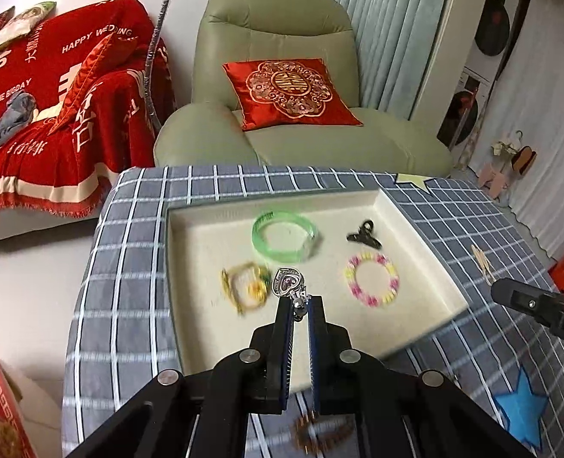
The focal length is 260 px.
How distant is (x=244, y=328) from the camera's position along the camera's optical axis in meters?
0.220

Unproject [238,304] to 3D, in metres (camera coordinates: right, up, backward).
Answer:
(-0.041, -0.069, -0.236)

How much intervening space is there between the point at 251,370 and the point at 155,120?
2.635ft

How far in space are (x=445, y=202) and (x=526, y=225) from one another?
2.103 meters

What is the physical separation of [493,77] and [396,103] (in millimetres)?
1333

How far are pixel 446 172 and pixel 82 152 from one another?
1.159 m

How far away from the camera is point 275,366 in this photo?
0.243ft

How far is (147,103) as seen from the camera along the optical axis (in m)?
0.650

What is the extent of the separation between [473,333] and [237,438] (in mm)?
312

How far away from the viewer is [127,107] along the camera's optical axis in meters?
0.601

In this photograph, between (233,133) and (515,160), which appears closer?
(233,133)

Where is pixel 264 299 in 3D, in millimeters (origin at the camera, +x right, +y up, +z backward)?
(-17, -66, -242)

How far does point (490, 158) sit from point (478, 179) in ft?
0.768

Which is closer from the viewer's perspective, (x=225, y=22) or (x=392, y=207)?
(x=392, y=207)

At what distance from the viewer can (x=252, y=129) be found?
2.555 ft

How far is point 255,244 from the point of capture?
0.280m

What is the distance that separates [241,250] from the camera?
0.284m

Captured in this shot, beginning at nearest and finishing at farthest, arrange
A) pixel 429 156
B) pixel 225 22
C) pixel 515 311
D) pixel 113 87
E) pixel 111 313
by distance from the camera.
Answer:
pixel 111 313, pixel 515 311, pixel 113 87, pixel 429 156, pixel 225 22

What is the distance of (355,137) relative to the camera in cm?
77.5

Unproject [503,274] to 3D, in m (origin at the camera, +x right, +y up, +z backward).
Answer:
(0.357, -0.072, -0.314)

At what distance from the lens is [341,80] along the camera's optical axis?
1079 millimetres

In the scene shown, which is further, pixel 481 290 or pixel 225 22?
pixel 225 22

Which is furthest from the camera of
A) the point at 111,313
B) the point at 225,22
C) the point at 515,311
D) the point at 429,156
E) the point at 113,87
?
the point at 225,22
